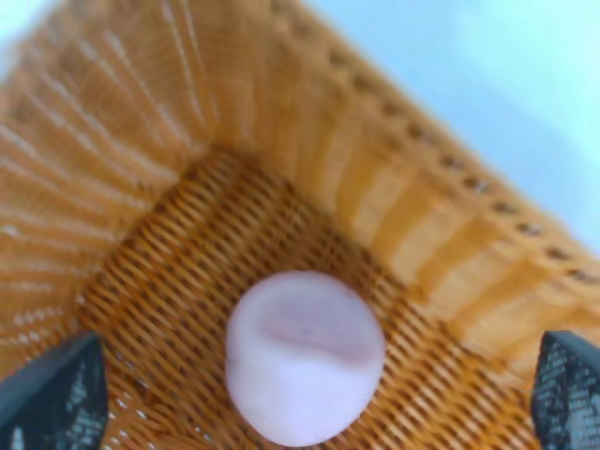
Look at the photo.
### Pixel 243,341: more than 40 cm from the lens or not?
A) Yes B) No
B)

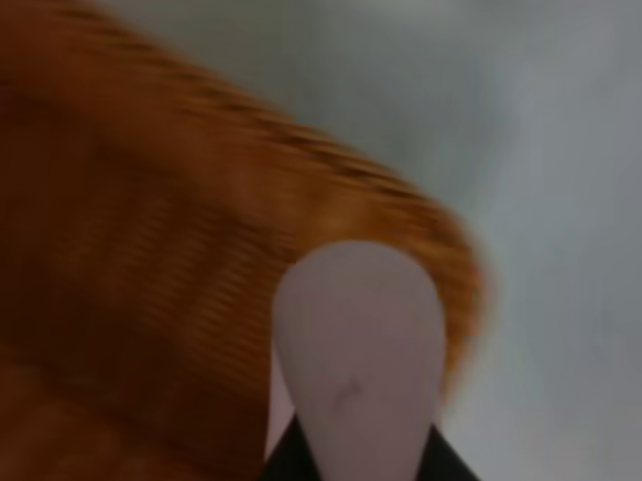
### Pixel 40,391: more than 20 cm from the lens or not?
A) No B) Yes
B)

